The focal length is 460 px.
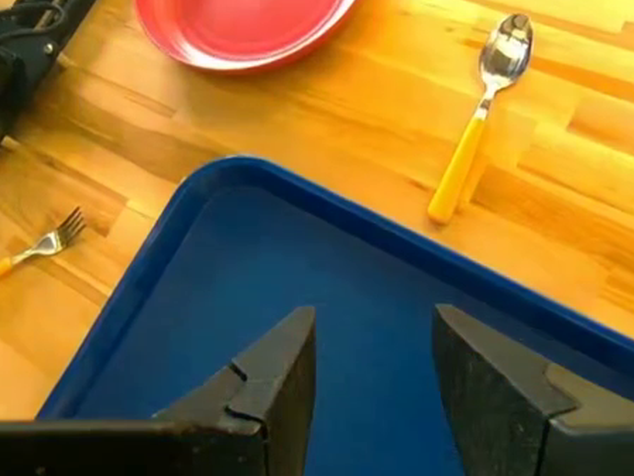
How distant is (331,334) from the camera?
375 mm

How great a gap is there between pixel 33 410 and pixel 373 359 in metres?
0.32

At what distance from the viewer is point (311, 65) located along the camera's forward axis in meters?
0.45

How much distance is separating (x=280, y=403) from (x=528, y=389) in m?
0.04

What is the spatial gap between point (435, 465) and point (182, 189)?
0.31m

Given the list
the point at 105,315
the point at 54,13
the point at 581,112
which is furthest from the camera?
the point at 54,13

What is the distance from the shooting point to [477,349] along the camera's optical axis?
7.9 centimetres

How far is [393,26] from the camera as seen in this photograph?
0.43 metres

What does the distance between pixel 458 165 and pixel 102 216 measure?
1.115 ft

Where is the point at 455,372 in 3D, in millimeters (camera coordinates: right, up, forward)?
(28, -27, 90)

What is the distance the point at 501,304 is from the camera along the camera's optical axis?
1.126 feet

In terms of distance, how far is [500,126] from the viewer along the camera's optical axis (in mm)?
387

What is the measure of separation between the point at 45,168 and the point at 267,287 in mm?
282

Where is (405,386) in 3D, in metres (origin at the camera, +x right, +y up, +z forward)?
(0.069, -0.116, 0.351)

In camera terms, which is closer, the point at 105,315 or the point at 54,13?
the point at 105,315

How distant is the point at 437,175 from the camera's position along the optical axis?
15.31 inches

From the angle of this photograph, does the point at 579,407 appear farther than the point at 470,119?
No

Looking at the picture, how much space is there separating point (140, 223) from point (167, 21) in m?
0.21

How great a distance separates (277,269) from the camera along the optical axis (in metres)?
0.40

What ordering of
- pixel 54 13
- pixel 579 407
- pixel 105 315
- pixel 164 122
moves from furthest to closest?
pixel 54 13 > pixel 164 122 > pixel 105 315 > pixel 579 407

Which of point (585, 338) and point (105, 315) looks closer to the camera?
point (585, 338)

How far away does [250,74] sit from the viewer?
0.46m

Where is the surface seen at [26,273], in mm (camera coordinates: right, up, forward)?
(-288, -35, 462)
